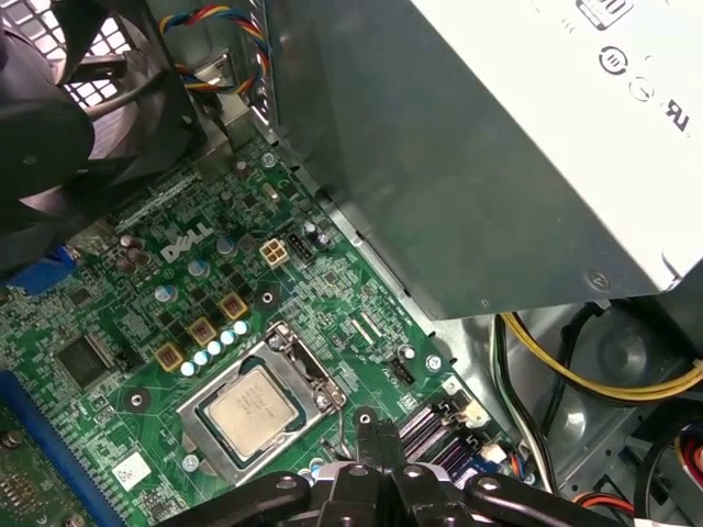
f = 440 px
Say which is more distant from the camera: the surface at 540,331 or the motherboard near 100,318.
The surface at 540,331.

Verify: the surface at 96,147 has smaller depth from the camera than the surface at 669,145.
No.

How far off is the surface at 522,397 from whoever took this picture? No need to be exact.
23 centimeters.

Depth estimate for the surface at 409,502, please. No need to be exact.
9 centimeters.

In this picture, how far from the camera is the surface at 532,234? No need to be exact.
10 centimeters.

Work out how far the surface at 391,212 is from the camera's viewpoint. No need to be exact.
17 centimeters.

